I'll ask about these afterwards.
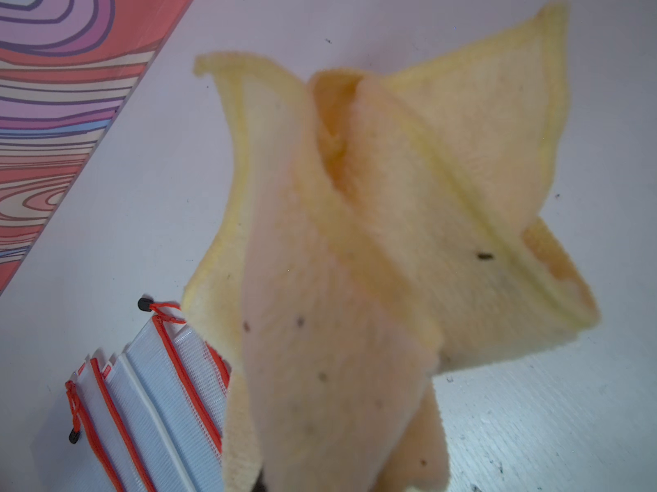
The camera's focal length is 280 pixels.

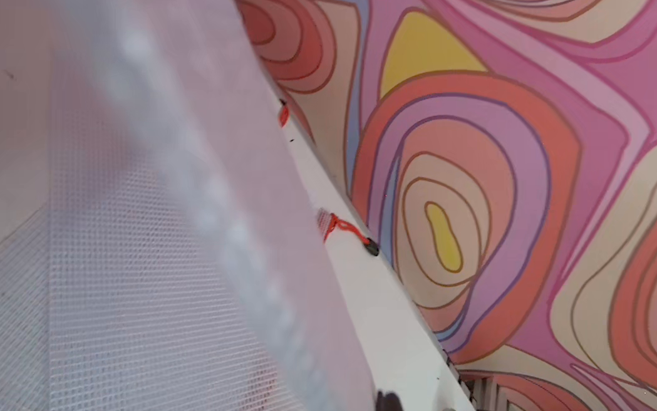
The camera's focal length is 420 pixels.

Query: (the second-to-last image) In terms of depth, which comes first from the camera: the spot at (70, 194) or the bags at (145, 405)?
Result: the bags at (145, 405)
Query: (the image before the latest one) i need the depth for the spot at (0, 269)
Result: 47.7 centimetres
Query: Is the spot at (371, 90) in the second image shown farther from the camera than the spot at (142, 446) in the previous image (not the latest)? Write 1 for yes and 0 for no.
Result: 1
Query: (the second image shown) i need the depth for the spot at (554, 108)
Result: 38.9 centimetres
